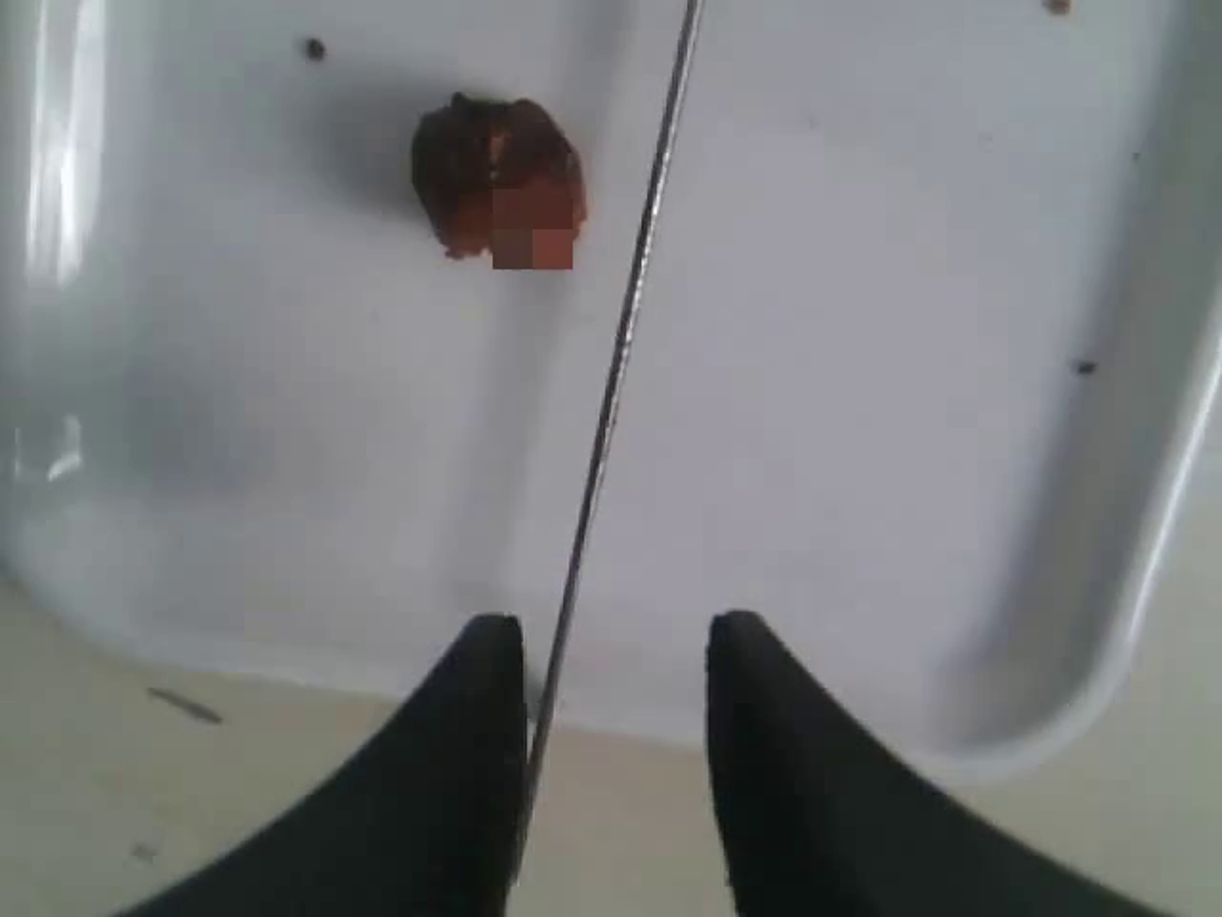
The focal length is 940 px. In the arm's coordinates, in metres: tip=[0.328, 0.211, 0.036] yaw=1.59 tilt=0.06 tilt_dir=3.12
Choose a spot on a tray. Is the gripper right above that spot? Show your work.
Tray: pixel (923, 381)
Spot straight below the gripper: (612, 534)
Offset right in the picture ≈ 0.052 m
Offset up in the picture ≈ 0.028 m
Picture right, in the arm's axes = (cos(yaw), sin(yaw)) = (cos(1.59), sin(1.59)) = (-0.019, 1.000)
Picture up, in the arm's axes = (-sin(yaw), cos(yaw)) = (-1.000, -0.019)
Move = offset right × picture right + offset up × picture up = 0.052 × (-0.019, 1.000) + 0.028 × (-1.000, -0.019) = (-0.029, 0.051) m
New position = tip + move = (0.328, 0.211) + (-0.029, 0.051) = (0.299, 0.262) m
Length of the move = √((-0.029)² + 0.051²) = 0.059 m
Lined up (within 0.02 m)? 0.059 ≥ 0.02, so no
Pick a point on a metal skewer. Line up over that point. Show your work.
Metal skewer: pixel (669, 132)
Spot straight below the gripper: (612, 534)
Offset right in the picture ≈ 0.007 m
Offset up in the picture ≈ 0.067 m
Picture right, in the arm's axes = (cos(yaw), sin(yaw)) = (cos(1.59), sin(1.59)) = (-0.019, 1.000)
Picture up, in the arm's axes = (-sin(yaw), cos(yaw)) = (-1.000, -0.019)
Move = offset right × picture right + offset up × picture up = 0.007 × (-0.019, 1.000) + 0.067 × (-1.000, -0.019) = (-0.067, 0.006) m
New position = tip + move = (0.328, 0.211) + (-0.067, 0.006) = (0.261, 0.217) m
Length of the move = √((-0.067)² + 0.006²) = 0.067 m
Lined up before moving (within 0.02 m)? 0.067 ≥ 0.02, so no
